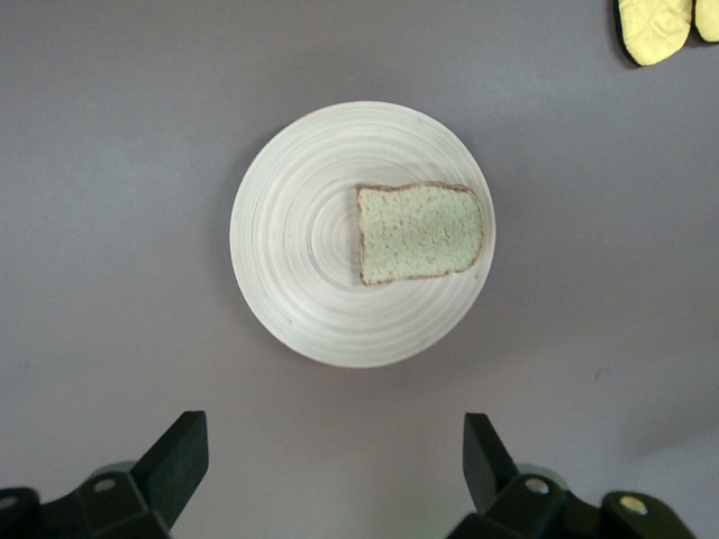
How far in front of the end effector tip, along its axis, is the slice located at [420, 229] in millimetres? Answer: 346 mm.
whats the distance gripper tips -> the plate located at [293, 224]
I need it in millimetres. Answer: 360 mm.
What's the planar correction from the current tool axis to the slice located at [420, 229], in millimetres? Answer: Right 76 mm, up 84 mm.
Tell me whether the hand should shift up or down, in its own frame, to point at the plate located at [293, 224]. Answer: Up.
